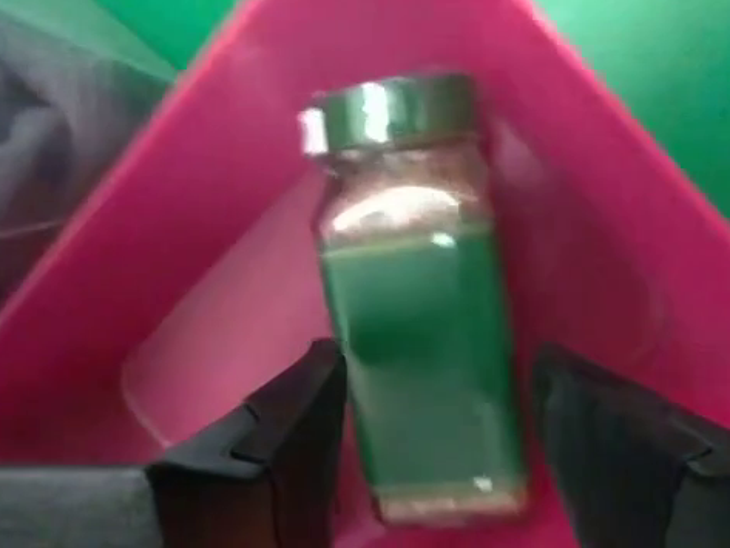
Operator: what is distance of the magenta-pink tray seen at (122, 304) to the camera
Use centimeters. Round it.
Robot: 15 centimeters
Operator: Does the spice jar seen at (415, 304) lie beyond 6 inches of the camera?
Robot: no
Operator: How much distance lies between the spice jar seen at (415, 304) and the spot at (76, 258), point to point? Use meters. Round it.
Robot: 0.08 meters
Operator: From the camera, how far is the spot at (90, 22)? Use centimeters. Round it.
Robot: 14 centimeters
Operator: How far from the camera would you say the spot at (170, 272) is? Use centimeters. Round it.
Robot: 15 centimeters
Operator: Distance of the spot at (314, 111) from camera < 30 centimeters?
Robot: yes
